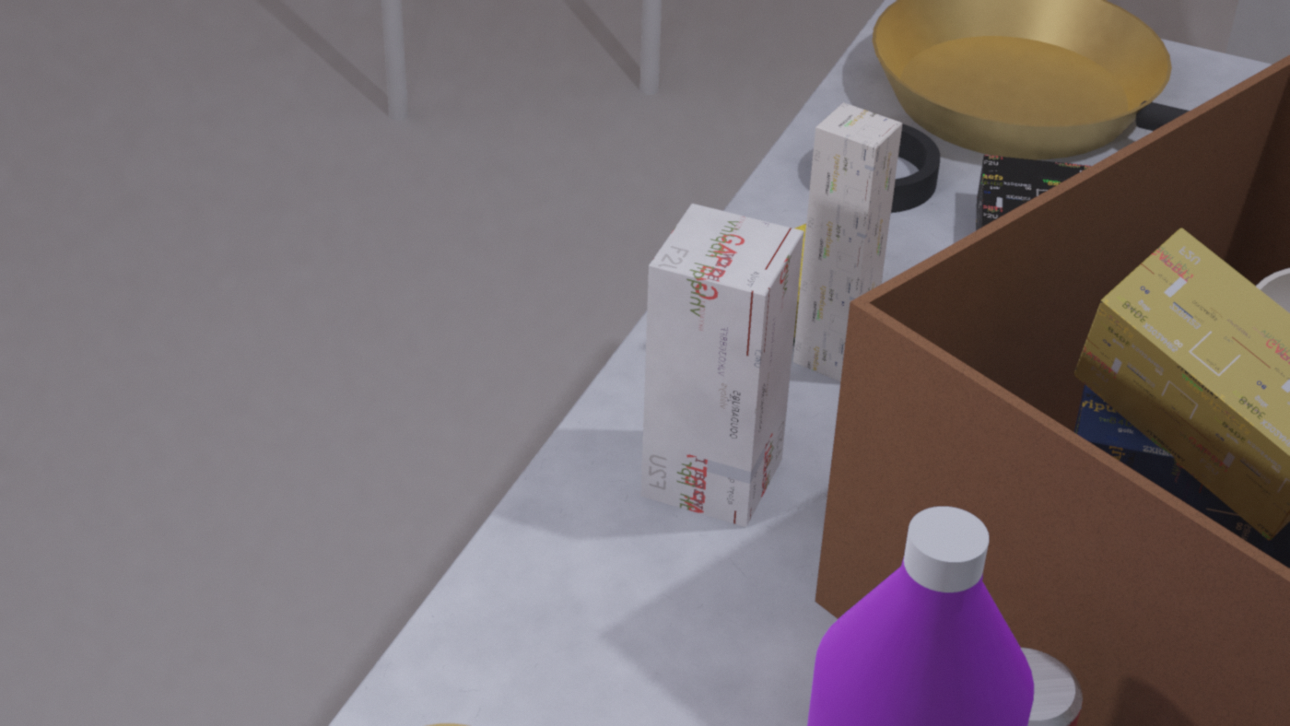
### Let me check the distance from the spot at <1182, 40> to the pan at pixel <1024, 73>. I need it in meters.
1.58 m

### Let me check the distance from the box at pixel <844, 228> to the spot at <1013, 174>. I need it in meters.
0.25 m

### Let me check the distance from the spot at <901, 199> to the spot at <723, 364>. I need it in meters.
0.39 m

